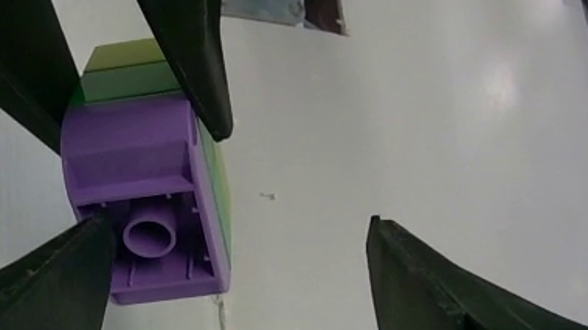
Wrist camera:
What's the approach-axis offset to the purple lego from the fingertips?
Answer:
1.2 centimeters.
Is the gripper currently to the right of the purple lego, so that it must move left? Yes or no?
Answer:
Yes.
